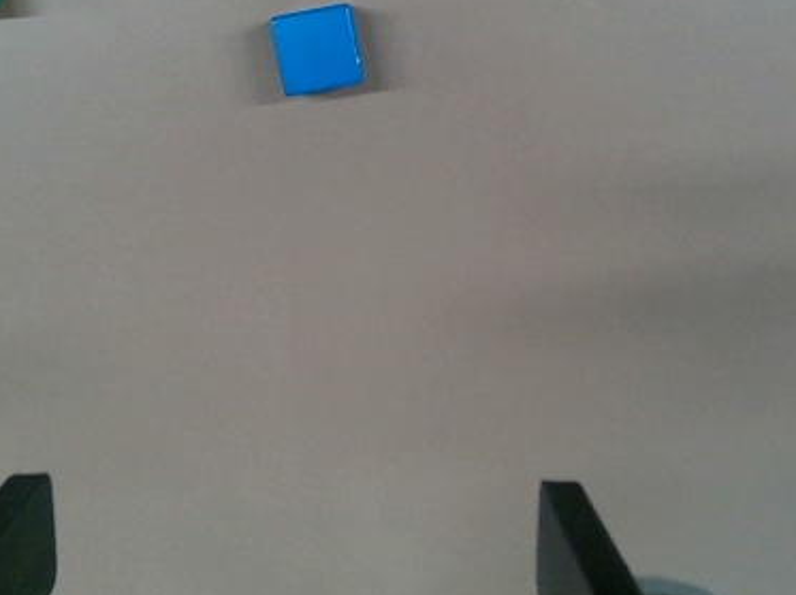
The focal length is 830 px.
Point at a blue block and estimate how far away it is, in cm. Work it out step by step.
Position in the image: (319, 37)
Edge pixels: (310, 9), (324, 91)
Span in pixels = √((324 - 310)² + (91 - 9)²) = 83 px
True span ≈ 5.0 cm
Distance from the camera = focal length · true span / span in pixels = 830 · 5.0 / 83 = 50.0 cm
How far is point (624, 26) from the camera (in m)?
0.550
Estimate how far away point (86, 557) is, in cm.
63.8
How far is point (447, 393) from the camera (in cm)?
60.8
